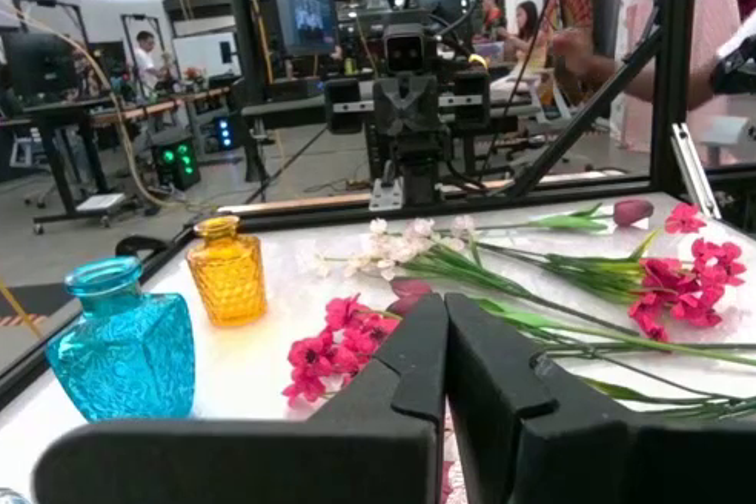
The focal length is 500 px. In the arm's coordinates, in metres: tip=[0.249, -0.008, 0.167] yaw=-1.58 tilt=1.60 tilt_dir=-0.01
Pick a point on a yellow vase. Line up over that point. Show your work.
Yellow vase: pixel (225, 258)
Going straight down, the gripper lands: below the image
Gap right in the image ≈ -0.195 m
Gap up in the image ≈ 0.364 m
Image right, in the arm's axes = (cos(yaw), sin(yaw)) = (cos(-1.58), sin(-1.58)) = (-0.009, -1.000)
Image up, in the arm's axes = (-sin(yaw), cos(yaw)) = (1.000, -0.009)
Move = gap right × image right + gap up × image up = -0.195 × (-0.009, -1.000) + 0.364 × (1.000, -0.009) = (0.366, 0.192) m
Target = tip + move = (0.249, -0.008) + (0.366, 0.192) = (0.615, 0.184) m
Length of the move = √(0.366² + 0.192²) = 0.413 m
Lined up already (within 0.02 m)? 0.413 ≥ 0.02, so no
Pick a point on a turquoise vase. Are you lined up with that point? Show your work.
Turquoise vase: pixel (122, 354)
Going straight down, the gripper lands: below the image
Gap right in the image ≈ -0.199 m
Gap up in the image ≈ 0.178 m
Image right, in the arm's axes = (cos(yaw), sin(yaw)) = (cos(-1.58), sin(-1.58)) = (-0.009, -1.000)
Image up, in the arm's axes = (-sin(yaw), cos(yaw)) = (1.000, -0.009)
Move = gap right × image right + gap up × image up = -0.199 × (-0.009, -1.000) + 0.178 × (1.000, -0.009) = (0.180, 0.197) m
Target = tip + move = (0.249, -0.008) + (0.180, 0.197) = (0.429, 0.189) m
Length of the move = √(0.180² + 0.197²) = 0.267 m
Lined up (within 0.02 m)? 0.267 ≥ 0.02, so no
